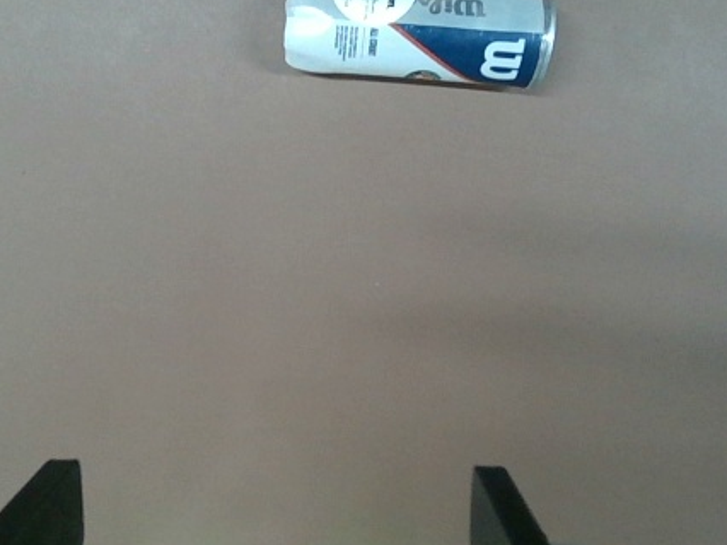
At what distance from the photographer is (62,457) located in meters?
0.69

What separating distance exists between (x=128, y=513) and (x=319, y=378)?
26.4 cm

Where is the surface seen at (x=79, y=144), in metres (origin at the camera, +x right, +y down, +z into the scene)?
(-0.271, -0.122, 0.609)

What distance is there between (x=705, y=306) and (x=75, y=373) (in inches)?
25.03

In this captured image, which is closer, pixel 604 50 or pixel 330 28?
pixel 330 28

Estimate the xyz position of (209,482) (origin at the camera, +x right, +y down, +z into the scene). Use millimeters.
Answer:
(-166, 224, 703)

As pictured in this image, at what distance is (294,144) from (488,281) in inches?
9.05

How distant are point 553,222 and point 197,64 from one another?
36.7 centimetres

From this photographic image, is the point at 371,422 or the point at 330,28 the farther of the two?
the point at 371,422

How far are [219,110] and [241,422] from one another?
1.044 ft

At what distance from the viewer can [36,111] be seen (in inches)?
23.62

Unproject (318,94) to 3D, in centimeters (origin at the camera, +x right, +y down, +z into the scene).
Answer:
(-4.2, -16.4, 60.6)

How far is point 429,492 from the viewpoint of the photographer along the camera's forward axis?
28.04 inches

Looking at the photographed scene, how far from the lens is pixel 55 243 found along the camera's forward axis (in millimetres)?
632

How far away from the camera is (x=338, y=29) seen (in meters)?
0.52

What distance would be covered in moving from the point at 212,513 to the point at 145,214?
33.1 cm

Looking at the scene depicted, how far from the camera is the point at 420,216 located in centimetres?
63.7

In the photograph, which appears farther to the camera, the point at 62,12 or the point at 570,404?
the point at 570,404

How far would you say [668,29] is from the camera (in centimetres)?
60.1

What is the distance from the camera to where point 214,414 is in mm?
683

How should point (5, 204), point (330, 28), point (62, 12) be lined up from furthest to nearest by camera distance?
point (5, 204), point (62, 12), point (330, 28)

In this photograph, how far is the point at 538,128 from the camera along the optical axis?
620 mm

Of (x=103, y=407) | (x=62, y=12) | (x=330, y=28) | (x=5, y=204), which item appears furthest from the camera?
(x=103, y=407)
